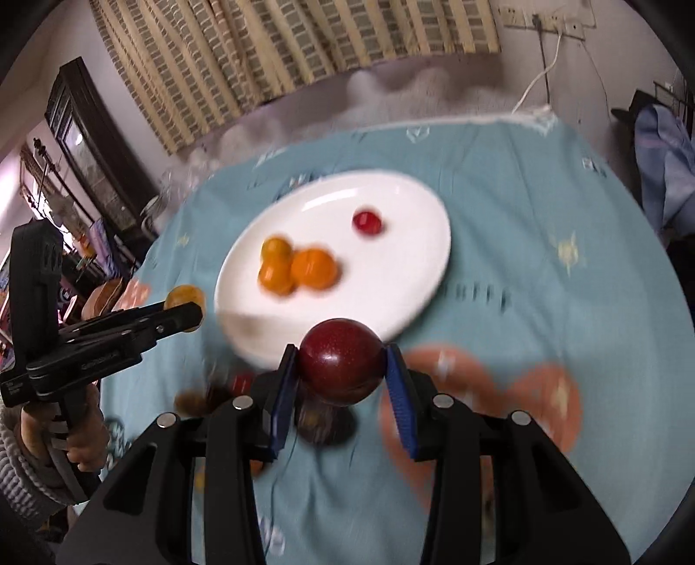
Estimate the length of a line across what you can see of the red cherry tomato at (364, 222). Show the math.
Real size ≈ 3.1 cm
Edge pixels: (352, 222), (382, 222)
Apparent size = 382 − 352 = 30 px
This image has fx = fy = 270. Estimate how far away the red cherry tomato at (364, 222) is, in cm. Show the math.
Depth = focal length × real size ÷ apparent size = 270 × 3.1 ÷ 30 = 27.9 cm
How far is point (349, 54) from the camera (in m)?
0.641
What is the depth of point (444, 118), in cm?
41.2
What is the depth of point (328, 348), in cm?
10.9
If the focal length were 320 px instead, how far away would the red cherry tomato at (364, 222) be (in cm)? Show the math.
Depth = focal length × real size ÷ apparent size = 320 × 3.1 ÷ 30 = 33.1 cm
